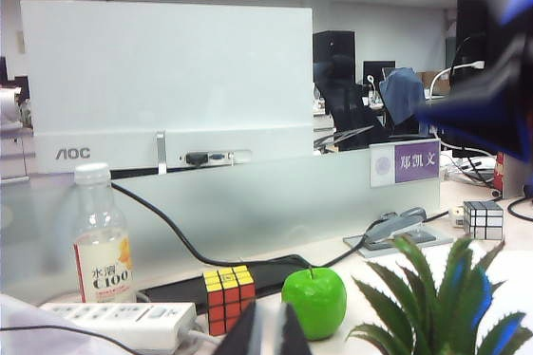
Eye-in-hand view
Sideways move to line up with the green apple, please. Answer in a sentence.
The horizontal offset in the image from the tool tip to the green apple is 0.4 inches right.

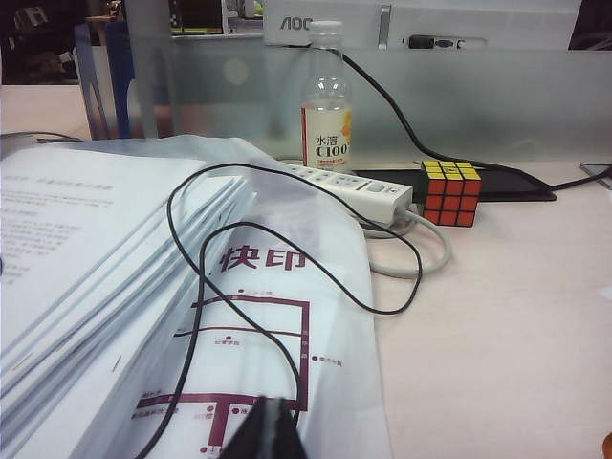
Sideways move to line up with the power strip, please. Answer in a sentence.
The horizontal offset in the image from the tool tip to the power strip is 2.9 inches right.

